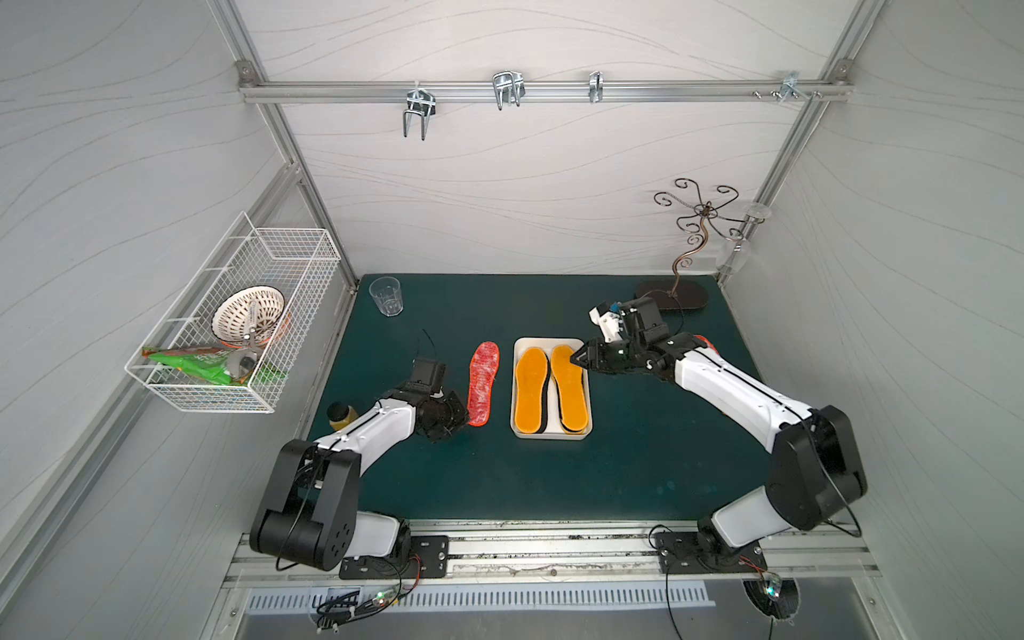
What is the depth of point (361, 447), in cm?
49.6
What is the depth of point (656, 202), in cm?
94.5
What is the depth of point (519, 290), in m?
1.15
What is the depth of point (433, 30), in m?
0.76
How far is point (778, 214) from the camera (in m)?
1.02
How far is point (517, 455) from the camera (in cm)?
89.9
